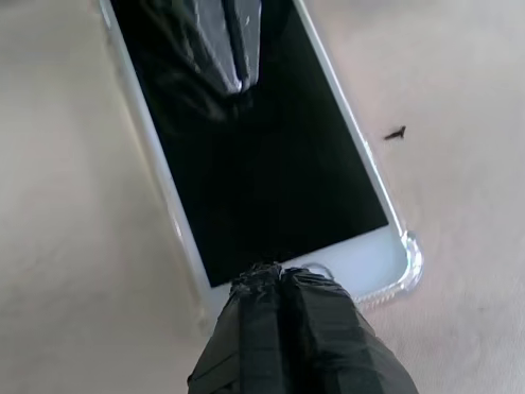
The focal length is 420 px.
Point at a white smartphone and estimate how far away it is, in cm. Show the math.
Pixel: (314, 164)
Edges: (157, 176), (347, 105)
Apparent span = sqrt((347 - 157)^2 + (176 - 105)^2) = 203 px
True span: about 5.8 cm
Depth = focal length * true span / apparent span = 420 * 5.8 / 203 = 12.0 cm
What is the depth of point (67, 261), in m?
0.11
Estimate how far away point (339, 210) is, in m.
0.11
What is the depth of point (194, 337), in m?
0.11
